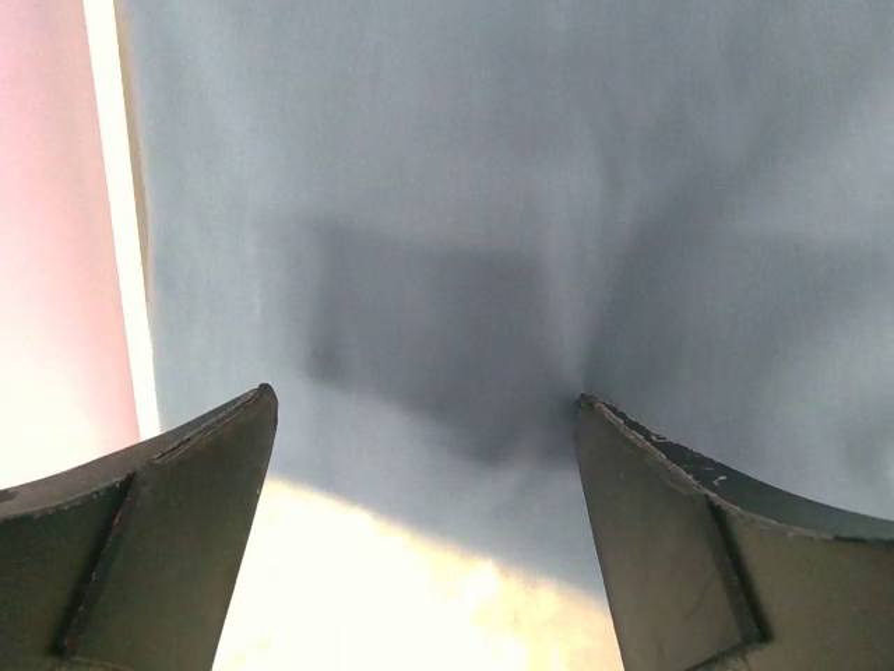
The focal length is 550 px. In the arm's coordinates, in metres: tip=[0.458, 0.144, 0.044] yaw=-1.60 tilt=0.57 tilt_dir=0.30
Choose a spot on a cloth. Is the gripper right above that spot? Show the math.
Cloth: pixel (461, 210)
Spot straight below the gripper: (448, 360)
Error right in the image ≈ 0.004 m
Error up in the image ≈ 0.049 m
Image right, in the arm's axes = (cos(yaw), sin(yaw)) = (cos(-1.60), sin(-1.60)) = (-0.029, -1.000)
Image up, in the arm's axes = (-sin(yaw), cos(yaw)) = (1.000, -0.029)
Move = error right × image right + error up × image up = 0.004 × (-0.029, -1.000) + 0.049 × (1.000, -0.029) = (0.049, -0.005) m
Goal = tip + move = (0.458, 0.144) + (0.049, -0.005) = (0.507, 0.139) m
Length of the move = √(0.049² + (-0.005)²) = 0.049 m
Lined up (within 0.02 m)? 0.049 ≥ 0.02, so no
